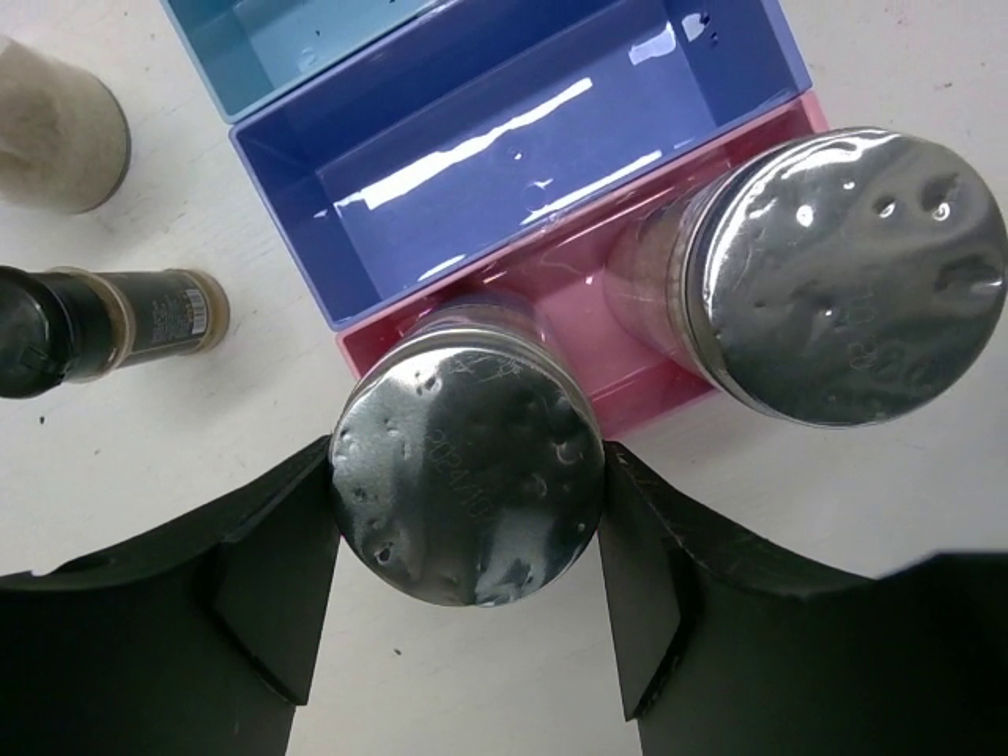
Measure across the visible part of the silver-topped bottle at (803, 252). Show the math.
Actual size ≈ 5.6 cm
Opposite edges: (753, 161), (893, 417)
Size in pixels = sqrt((893 - 753)^2 + (417 - 161)^2) = 292 px
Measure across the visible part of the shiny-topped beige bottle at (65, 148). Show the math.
Actual size ≈ 5.9 cm
Opposite edges: (65, 63), (65, 211)
Size in pixels = 211 - 63 = 148 px
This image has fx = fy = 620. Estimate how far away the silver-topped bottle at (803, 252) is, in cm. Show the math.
Distance = focal length * actual size / size in pixels = 620 * 5.6 / 292 = 11.9 cm
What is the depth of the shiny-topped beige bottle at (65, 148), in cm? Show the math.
Distance = focal length * actual size / size in pixels = 620 * 5.9 / 148 = 24.7 cm
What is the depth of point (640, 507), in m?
0.10
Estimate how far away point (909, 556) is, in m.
0.28
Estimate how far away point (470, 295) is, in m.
0.21
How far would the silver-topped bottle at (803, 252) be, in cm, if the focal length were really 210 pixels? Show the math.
Distance = focal length * actual size / size in pixels = 210 * 5.6 / 292 = 4.0 cm
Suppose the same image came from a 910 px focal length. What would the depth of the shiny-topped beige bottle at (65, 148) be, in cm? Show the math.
Distance = focal length * actual size / size in pixels = 910 * 5.9 / 148 = 36.3 cm
